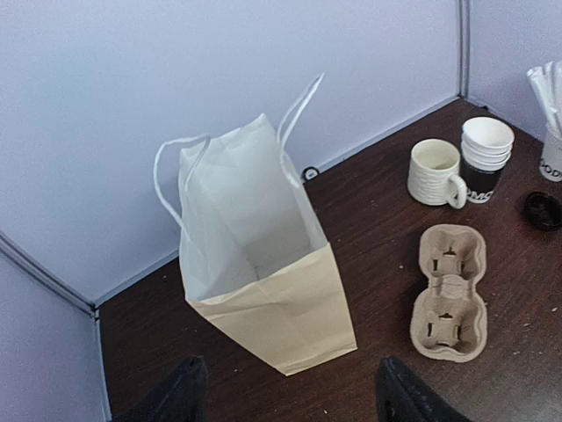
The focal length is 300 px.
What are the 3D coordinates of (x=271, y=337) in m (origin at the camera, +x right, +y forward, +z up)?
(-0.017, 0.269, -0.112)

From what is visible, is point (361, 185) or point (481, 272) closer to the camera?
point (481, 272)

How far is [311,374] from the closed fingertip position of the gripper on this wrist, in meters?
0.34

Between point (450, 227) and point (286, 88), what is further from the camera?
point (286, 88)

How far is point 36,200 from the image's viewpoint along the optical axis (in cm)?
41.6

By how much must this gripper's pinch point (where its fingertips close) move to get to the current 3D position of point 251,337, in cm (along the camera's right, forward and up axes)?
(-3.6, 16.6, -5.5)

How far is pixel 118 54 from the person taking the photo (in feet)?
1.19

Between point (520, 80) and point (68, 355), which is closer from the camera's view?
point (68, 355)

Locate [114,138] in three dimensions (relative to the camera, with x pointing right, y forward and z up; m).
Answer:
(-0.302, 0.439, 0.142)

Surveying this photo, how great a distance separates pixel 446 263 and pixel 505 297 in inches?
4.49

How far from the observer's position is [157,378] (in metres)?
0.43

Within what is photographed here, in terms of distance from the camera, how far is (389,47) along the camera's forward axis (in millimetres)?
563

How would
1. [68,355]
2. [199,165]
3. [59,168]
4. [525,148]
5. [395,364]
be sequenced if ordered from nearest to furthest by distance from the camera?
[395,364] → [199,165] → [59,168] → [68,355] → [525,148]

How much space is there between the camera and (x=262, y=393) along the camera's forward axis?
0.38 metres

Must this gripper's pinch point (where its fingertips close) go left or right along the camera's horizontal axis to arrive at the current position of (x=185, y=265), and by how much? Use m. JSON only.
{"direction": "left", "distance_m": 0.082}

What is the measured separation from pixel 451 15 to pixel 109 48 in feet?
2.57

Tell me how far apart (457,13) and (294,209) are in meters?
0.70

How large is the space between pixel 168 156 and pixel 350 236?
0.36 m

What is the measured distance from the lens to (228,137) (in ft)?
1.08

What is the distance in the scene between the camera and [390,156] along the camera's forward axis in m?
0.63

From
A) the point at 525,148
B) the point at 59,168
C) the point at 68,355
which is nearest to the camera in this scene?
the point at 59,168

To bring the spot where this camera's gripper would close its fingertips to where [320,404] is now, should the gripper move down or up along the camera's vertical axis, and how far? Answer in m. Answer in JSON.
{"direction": "down", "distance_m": 0.200}

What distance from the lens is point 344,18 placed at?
0.48 meters

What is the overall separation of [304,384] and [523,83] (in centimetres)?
83.1

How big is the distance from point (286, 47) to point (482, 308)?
0.53 meters

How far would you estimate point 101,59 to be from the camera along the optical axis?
35.3 cm

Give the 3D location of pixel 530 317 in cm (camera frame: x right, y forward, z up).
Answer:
(36.2, 32.4, -14.6)
